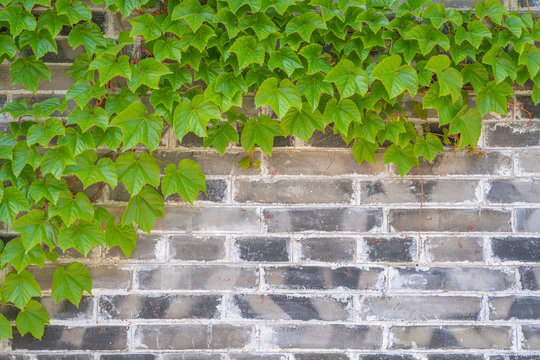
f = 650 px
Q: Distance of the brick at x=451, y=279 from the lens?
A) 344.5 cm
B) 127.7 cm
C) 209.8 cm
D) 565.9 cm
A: B
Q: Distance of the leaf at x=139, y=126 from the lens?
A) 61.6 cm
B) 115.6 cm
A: B
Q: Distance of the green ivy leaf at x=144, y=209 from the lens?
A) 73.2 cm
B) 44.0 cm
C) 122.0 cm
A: C
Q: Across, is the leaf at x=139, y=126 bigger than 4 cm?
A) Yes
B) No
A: A
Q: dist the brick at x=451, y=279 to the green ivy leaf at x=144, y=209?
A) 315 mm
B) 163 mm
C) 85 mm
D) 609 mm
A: D
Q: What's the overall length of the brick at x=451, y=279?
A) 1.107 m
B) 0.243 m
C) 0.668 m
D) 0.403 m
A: B
